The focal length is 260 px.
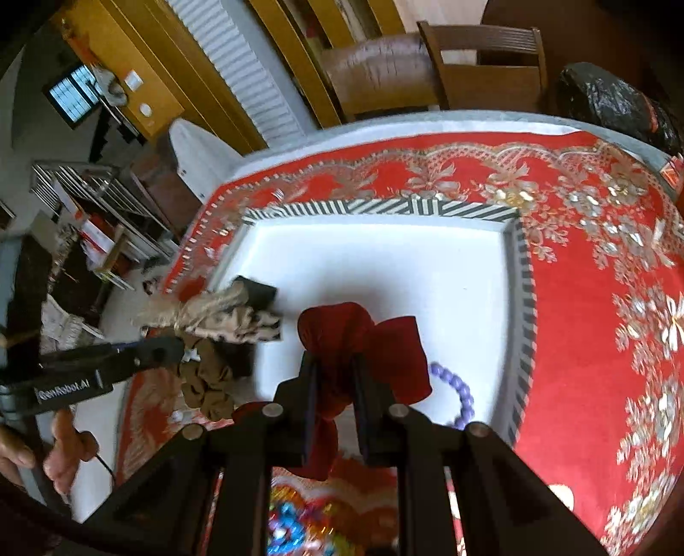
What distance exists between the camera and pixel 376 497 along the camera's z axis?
157mm

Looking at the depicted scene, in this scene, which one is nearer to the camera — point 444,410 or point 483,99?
point 444,410

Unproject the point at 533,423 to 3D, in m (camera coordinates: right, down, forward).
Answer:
(0.157, 0.101, 0.137)

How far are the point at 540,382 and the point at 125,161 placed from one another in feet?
13.029

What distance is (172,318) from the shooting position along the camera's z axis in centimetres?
15.6

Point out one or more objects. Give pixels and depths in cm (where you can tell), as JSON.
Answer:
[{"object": "purple bead bracelet", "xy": [458, 385]}, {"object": "red velvet bow scrunchie", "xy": [364, 334], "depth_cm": 12.0}]

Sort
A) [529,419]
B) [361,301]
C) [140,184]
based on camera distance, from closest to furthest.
[529,419], [361,301], [140,184]

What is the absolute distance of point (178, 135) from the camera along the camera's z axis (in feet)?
2.190

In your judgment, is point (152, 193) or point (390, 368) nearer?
point (390, 368)

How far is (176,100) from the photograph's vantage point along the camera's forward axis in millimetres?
715

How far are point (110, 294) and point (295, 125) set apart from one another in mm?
3178

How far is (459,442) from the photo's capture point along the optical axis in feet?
0.212

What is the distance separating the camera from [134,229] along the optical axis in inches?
68.82

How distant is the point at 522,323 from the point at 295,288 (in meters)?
0.225

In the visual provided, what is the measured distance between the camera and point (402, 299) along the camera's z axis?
231mm

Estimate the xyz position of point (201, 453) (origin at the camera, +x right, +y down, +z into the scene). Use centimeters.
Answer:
(-3.7, 4.6, 5.8)

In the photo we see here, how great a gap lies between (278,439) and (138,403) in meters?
0.393

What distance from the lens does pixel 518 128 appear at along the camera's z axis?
286mm
